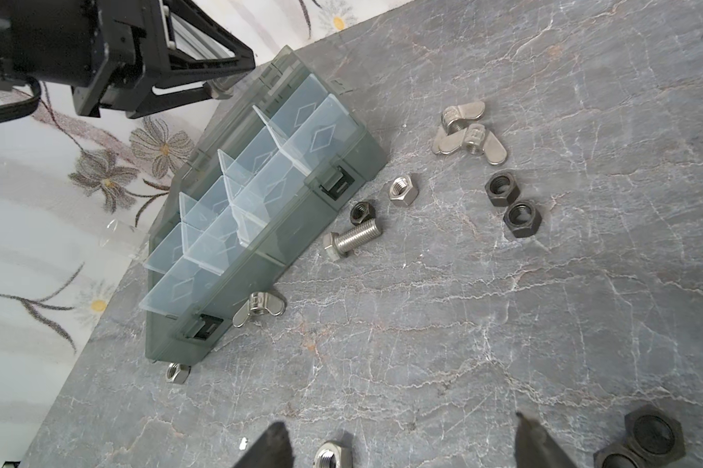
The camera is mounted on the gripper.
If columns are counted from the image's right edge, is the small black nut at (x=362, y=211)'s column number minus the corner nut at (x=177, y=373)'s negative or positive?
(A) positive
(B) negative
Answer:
B
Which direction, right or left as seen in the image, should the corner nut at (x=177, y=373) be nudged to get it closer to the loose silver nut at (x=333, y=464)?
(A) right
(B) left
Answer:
A
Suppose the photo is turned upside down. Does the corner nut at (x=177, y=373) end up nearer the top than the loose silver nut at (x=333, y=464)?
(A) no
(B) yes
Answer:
A
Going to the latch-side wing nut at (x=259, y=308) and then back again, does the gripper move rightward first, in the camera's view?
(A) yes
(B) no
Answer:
B
